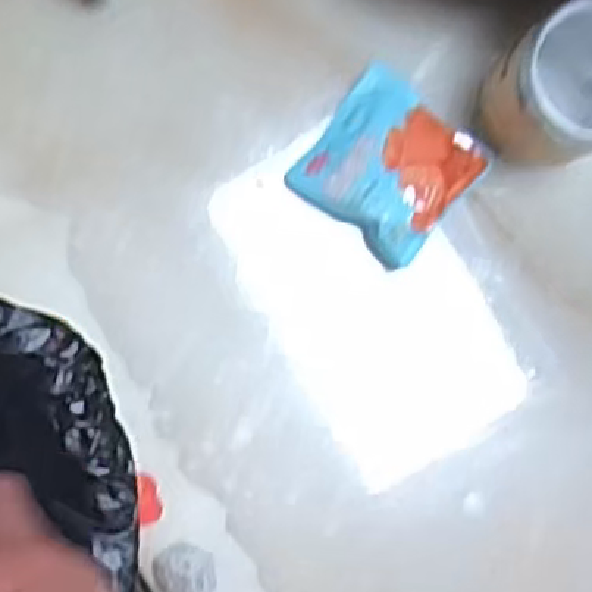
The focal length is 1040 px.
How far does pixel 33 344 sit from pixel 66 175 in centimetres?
22.1

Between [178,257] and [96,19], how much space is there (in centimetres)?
16.1

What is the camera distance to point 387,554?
692 millimetres

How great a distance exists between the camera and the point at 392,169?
27.06 inches

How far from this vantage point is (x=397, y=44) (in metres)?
0.717

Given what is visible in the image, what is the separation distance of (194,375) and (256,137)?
16.2 cm

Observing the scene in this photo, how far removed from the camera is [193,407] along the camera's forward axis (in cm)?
67.5

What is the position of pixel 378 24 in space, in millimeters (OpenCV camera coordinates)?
(53, -178, 713)

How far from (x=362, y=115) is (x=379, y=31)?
0.059 metres

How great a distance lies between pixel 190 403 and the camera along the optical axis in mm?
675

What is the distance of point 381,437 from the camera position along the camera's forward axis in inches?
92.63

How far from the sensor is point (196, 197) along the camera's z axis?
0.681 meters

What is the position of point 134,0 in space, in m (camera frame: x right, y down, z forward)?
(-0.106, -0.190, 0.686)

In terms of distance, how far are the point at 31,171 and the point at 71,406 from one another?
0.777 ft

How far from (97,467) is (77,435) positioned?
0.019 meters

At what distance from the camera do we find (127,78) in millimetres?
681

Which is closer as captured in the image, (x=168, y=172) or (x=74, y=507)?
(x=74, y=507)

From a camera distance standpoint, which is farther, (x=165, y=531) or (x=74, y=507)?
(x=165, y=531)

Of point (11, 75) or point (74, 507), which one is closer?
point (74, 507)

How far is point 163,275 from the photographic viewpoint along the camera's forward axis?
26.62 inches

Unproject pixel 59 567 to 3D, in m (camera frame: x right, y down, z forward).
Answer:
(-0.095, 0.109, 0.403)
